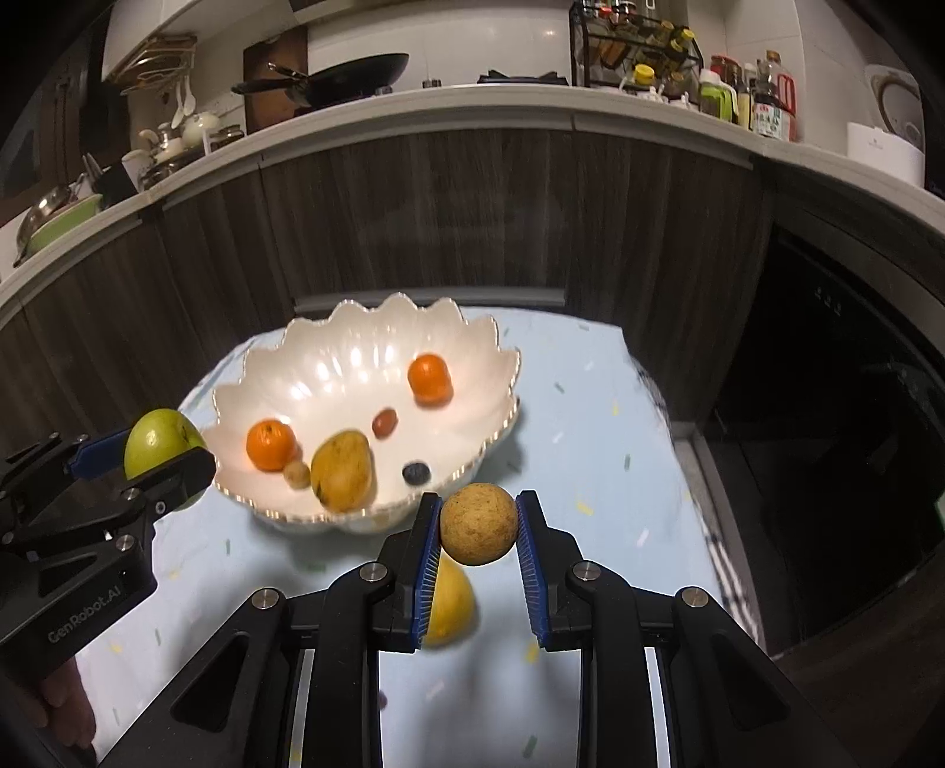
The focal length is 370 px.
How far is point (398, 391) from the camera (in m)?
0.367
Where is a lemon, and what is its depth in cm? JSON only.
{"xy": [454, 601], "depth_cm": 17.4}
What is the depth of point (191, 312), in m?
0.739
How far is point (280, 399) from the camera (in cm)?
34.1
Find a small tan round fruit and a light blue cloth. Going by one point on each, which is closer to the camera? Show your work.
Small tan round fruit: pixel (477, 518), depth ~ 10.5 cm
Light blue cloth: pixel (592, 443), depth ~ 30.5 cm
Compare the depths: 10.5 < 30.5
Closer to the camera: small tan round fruit
